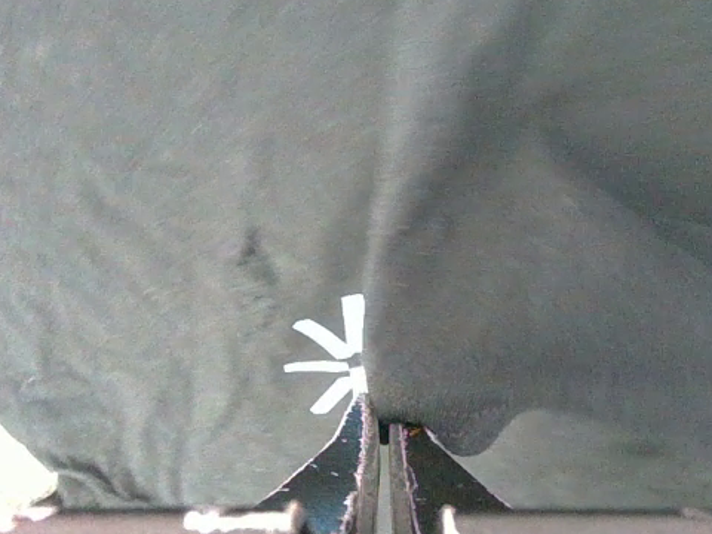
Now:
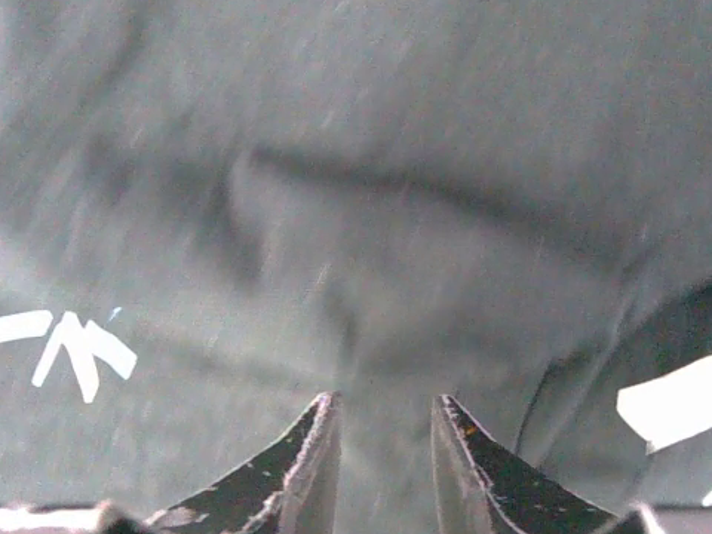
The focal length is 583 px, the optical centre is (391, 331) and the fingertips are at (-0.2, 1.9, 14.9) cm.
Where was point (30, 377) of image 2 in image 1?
[310, 405]
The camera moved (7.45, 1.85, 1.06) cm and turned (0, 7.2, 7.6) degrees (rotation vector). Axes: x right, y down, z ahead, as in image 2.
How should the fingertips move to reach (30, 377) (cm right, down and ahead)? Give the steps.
Same point in image 1: (310, 405)
Lens distortion: small
Corrected for the turn = (310, 405) rotated by (0, -7.2, -7.6) degrees = (245, 422)
Parallax in x = 245 − 30 = 215 px
Pixels from centre = 245 − 391 = -146 px
Depth = (focal length × move right − pixels from centre × move ahead) / parallax = (583 × 7.45 − (-146) × 1.06) / 215 = (4343.35 − (-154.76)) / 215 = 4498.11 / 215 = 20.9 cm
Right of the camera ≈ -13.1 cm
Down from the camera ≈ 1.7 cm
From the fingertips = (right, down, depth) − fingertips = (-13.1, 1.7, 20.9) − (-0.2, 1.9, 14.9) = (-12.9, -0.2, 6.0) cm
Would the fingertips close on that exact spot? no
